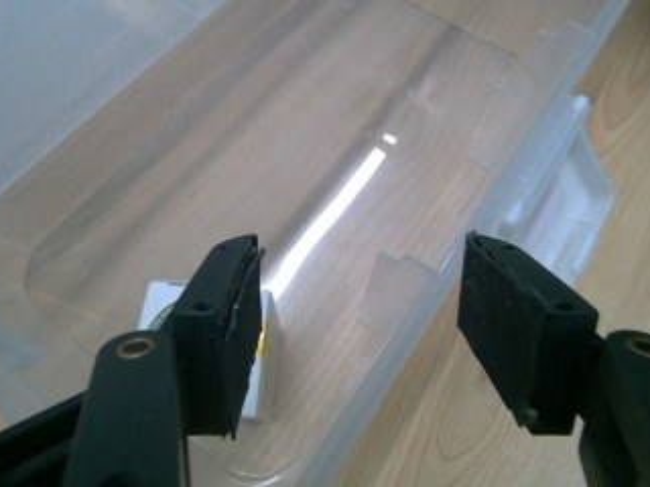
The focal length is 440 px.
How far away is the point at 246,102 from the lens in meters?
0.27

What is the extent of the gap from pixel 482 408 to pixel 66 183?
0.25m

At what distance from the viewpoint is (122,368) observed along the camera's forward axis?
0.06 metres

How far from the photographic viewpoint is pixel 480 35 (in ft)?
1.00

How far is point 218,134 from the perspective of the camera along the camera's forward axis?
0.858 feet

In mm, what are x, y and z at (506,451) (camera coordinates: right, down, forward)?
(82, 94, 200)

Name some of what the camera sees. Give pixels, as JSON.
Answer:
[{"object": "small white packet", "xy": [265, 352]}]

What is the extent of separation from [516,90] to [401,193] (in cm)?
11.3

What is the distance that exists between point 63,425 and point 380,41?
0.971 feet

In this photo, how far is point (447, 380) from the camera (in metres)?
0.21

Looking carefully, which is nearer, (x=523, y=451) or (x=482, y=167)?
(x=523, y=451)

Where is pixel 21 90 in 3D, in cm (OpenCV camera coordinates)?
(-19.2, -9.7, 27.0)

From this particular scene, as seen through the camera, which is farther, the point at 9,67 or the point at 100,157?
the point at 9,67

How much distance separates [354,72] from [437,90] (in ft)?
0.18

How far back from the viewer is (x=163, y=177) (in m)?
0.25

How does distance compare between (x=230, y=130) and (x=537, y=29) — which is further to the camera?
(x=537, y=29)

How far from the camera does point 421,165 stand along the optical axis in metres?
0.26

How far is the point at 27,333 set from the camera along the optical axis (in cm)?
21.0
